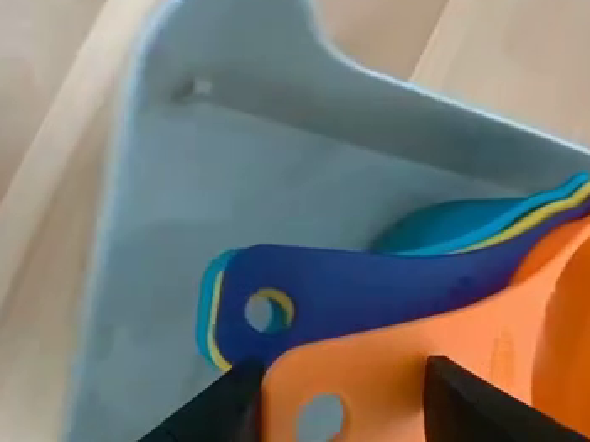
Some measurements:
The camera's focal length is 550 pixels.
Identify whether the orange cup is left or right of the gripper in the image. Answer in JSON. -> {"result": "right"}
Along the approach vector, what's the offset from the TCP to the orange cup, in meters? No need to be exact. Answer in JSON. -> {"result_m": 0.03}
